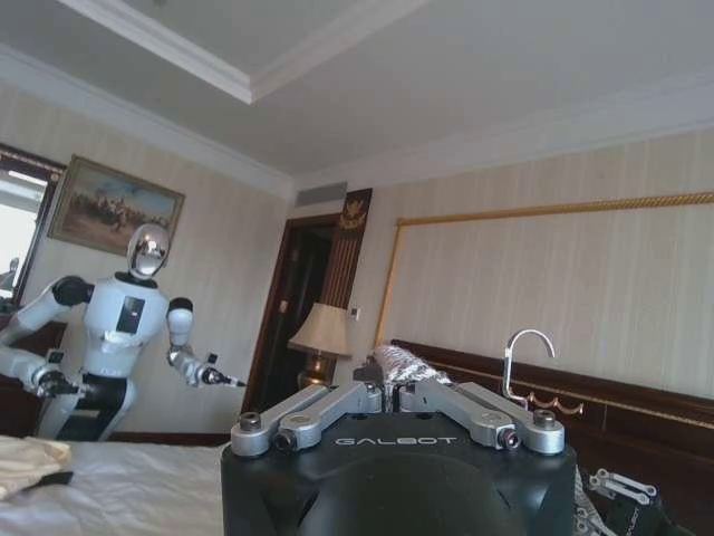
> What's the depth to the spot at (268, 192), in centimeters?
405.5 cm
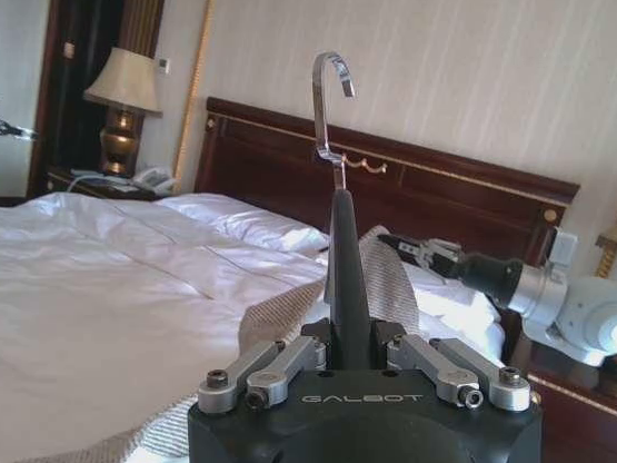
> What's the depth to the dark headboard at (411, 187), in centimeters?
201.4 cm
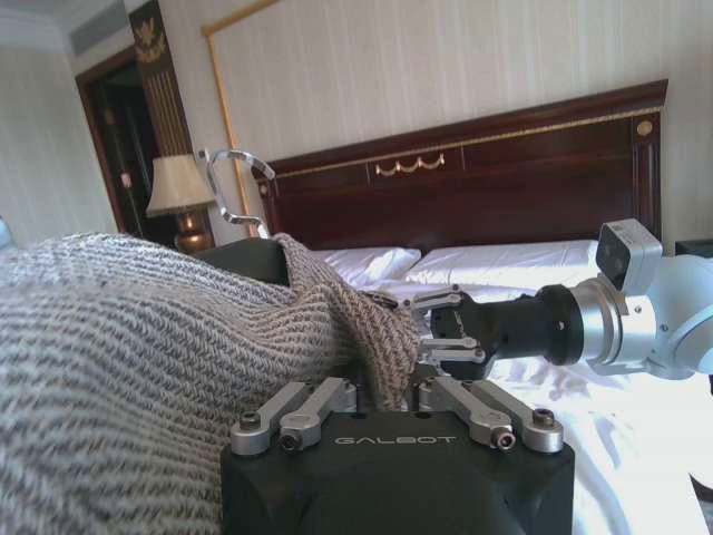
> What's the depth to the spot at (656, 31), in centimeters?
146.1 cm
